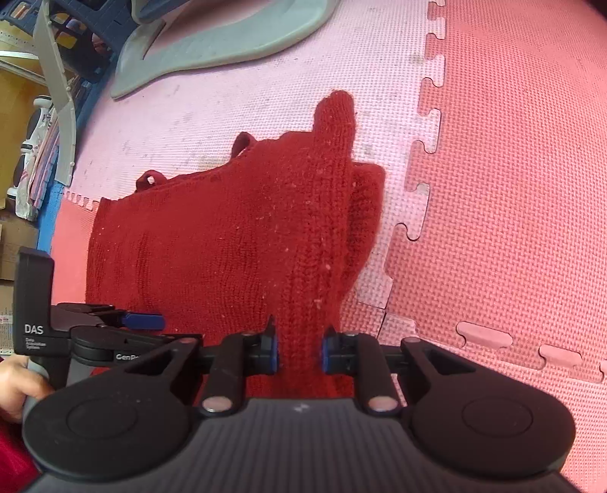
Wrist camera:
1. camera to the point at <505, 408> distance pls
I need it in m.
Around 0.045 m.
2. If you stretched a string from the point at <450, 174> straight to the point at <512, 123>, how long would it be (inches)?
Around 3.4 in.
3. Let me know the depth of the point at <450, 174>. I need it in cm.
Around 19.7 cm.
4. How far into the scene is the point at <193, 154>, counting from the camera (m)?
Around 0.335 m.
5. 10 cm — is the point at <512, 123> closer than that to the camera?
No.
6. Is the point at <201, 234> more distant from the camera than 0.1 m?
Yes.
